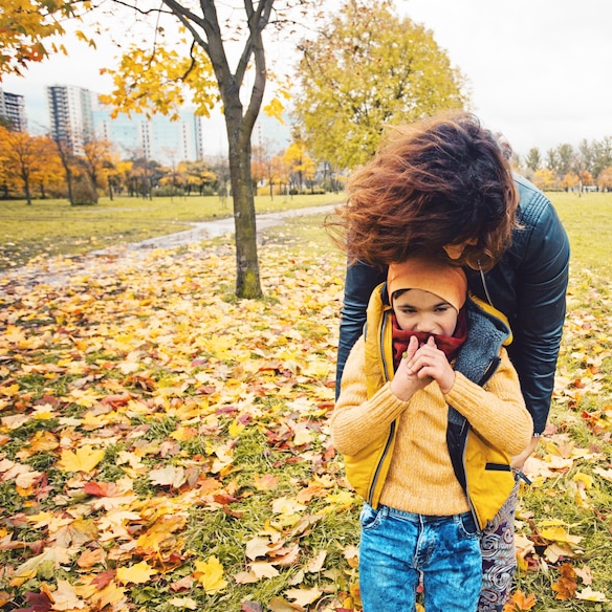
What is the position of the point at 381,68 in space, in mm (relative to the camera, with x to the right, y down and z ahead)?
(2573, -8048, 15965)

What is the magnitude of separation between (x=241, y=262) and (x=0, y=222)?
1520 cm

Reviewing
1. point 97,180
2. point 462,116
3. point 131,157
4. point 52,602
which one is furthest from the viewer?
point 131,157

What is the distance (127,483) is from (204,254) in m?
7.82

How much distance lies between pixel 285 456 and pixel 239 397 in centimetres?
80

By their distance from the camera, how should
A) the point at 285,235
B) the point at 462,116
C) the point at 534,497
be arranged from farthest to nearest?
the point at 285,235 → the point at 534,497 → the point at 462,116

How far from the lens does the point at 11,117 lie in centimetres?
3758

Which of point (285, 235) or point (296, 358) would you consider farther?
point (285, 235)

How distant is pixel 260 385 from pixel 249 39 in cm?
474

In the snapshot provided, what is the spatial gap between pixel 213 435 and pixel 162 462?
387 millimetres

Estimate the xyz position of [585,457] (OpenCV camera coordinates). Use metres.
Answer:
(1.63, 0.88, 2.75)

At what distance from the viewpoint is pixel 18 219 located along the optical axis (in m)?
19.2

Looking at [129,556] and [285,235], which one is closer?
[129,556]

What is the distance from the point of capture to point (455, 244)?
1117mm

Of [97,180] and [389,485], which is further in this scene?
[97,180]

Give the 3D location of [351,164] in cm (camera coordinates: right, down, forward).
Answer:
(168, -526, 1740)

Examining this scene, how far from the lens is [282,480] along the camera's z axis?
8.72 ft

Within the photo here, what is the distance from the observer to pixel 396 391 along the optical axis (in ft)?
3.92

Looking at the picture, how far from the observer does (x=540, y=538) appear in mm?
2205

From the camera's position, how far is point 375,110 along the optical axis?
16.6 m

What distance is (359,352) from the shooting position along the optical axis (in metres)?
1.40

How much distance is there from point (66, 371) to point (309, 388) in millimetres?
2104

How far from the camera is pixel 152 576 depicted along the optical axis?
2005 mm
